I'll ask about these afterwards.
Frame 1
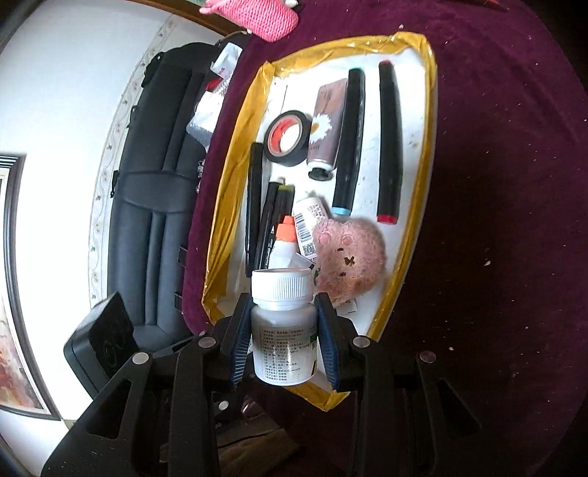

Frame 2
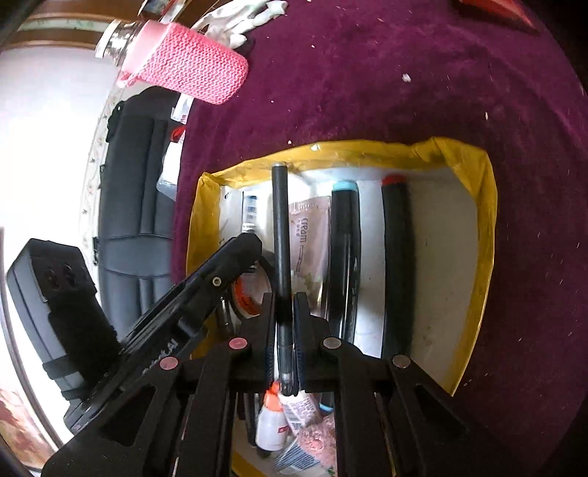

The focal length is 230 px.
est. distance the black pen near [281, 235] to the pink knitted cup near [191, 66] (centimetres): 21
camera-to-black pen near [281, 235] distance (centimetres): 12
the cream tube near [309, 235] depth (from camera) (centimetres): 14
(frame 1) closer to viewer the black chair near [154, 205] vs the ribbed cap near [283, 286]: ribbed cap
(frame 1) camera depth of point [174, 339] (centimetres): 102
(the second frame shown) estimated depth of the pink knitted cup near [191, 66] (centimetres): 17
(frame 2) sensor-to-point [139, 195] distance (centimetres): 90
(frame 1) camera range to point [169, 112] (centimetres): 91
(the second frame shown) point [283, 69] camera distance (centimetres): 18
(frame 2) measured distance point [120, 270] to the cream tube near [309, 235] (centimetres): 105
